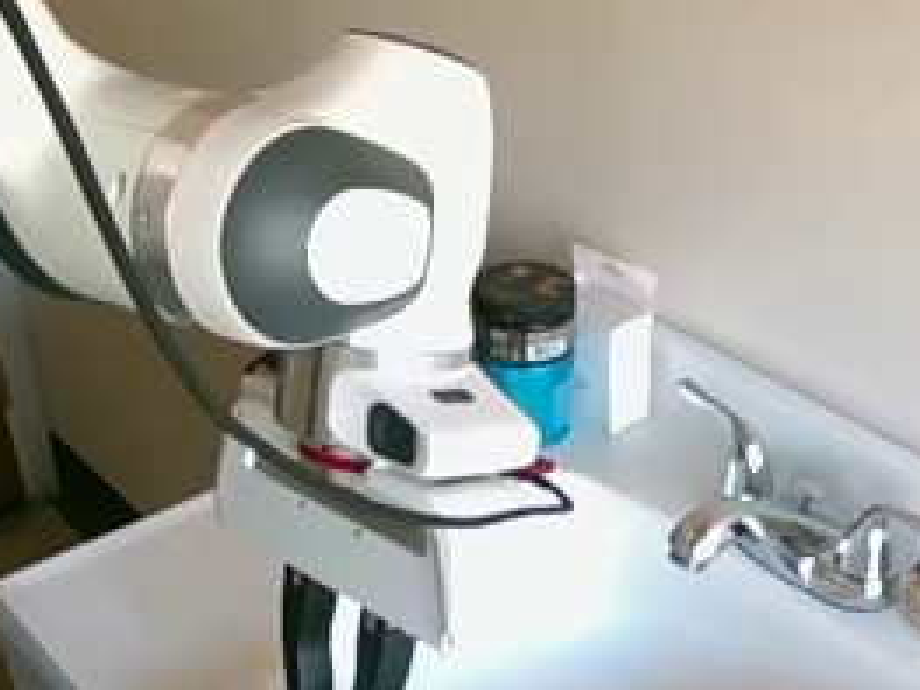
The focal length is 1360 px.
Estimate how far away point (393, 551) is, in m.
0.613
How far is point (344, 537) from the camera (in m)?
0.638
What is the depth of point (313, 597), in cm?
67.9
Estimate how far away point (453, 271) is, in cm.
60.2
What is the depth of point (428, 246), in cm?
56.0
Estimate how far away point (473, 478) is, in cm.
59.7
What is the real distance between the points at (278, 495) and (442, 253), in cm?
16.3
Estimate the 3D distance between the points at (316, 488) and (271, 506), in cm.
3.8
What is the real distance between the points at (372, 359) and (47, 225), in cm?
13.9
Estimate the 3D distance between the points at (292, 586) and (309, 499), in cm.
5.6
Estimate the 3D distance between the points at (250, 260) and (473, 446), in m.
0.130
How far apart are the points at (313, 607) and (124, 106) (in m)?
0.262
